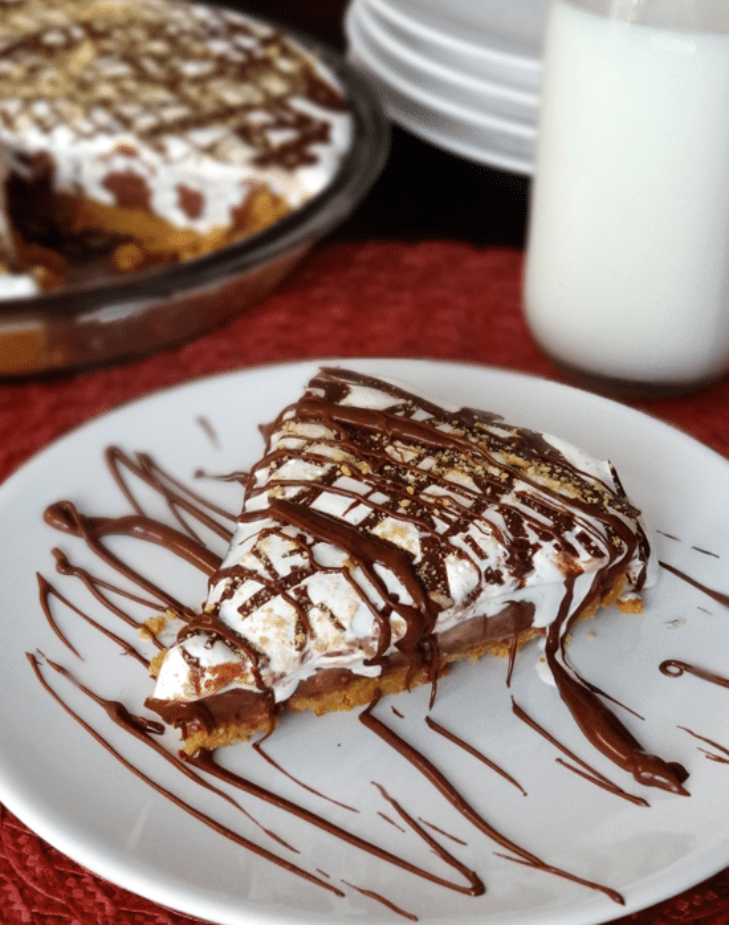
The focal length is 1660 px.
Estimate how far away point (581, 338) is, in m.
0.47
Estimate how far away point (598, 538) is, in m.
0.37
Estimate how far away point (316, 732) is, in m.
0.36
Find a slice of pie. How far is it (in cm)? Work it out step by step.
Position in the image: (394, 559)
Edge pixels: (155, 663), (613, 472)
Apparent span = sqrt((613 - 155)^2 + (663 - 472)^2) = 496 px
True span: about 11.0 cm
Distance from the camera = focal length * true span / apparent span = 1660 * 11.0 / 496 = 36.8 cm
